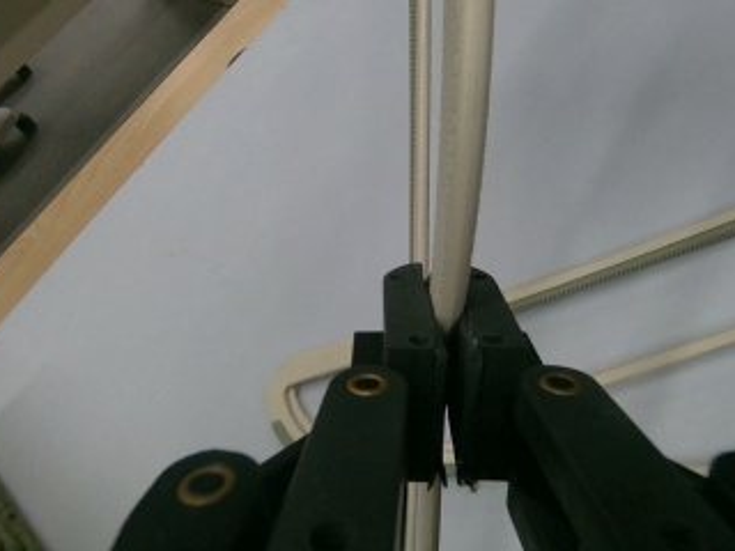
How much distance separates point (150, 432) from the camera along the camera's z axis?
302 mm

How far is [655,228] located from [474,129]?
9.11 inches

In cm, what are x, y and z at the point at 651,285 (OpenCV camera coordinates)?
(14.5, 0.5, 25.0)

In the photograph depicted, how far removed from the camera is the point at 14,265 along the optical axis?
0.44 meters

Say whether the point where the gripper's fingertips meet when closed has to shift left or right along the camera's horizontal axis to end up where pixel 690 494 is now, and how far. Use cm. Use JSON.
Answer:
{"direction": "right", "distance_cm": 2.1}

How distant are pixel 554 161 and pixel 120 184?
361 mm

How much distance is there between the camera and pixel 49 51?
1844mm

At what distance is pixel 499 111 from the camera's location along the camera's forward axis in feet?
1.08

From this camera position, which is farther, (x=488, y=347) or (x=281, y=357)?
(x=281, y=357)

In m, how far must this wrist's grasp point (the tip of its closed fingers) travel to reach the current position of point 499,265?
0.18

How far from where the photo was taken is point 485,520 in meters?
0.23

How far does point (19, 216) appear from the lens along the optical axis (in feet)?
4.78

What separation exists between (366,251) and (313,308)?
48 millimetres

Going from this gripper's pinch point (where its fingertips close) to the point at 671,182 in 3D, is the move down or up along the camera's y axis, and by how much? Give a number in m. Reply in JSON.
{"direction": "up", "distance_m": 0.059}

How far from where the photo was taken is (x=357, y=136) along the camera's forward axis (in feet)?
1.18

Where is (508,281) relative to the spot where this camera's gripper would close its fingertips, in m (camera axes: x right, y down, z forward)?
(0.066, -0.004, 0.161)

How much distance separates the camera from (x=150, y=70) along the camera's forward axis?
1.59 metres

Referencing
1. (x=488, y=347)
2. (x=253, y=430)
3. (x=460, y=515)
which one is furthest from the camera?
(x=253, y=430)

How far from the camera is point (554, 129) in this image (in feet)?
1.02

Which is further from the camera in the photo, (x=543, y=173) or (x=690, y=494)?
(x=543, y=173)

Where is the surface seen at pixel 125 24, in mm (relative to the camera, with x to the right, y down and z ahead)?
(-852, -887, 1770)

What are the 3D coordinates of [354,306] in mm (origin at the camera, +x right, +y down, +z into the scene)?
(-7, 18, 297)

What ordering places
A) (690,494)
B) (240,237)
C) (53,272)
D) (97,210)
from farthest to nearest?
1. (97,210)
2. (53,272)
3. (240,237)
4. (690,494)

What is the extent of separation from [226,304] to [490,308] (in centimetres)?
26.3

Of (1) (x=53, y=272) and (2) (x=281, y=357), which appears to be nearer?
(2) (x=281, y=357)

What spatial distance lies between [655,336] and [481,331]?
0.653ft

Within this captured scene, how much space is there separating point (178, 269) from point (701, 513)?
1.146 ft
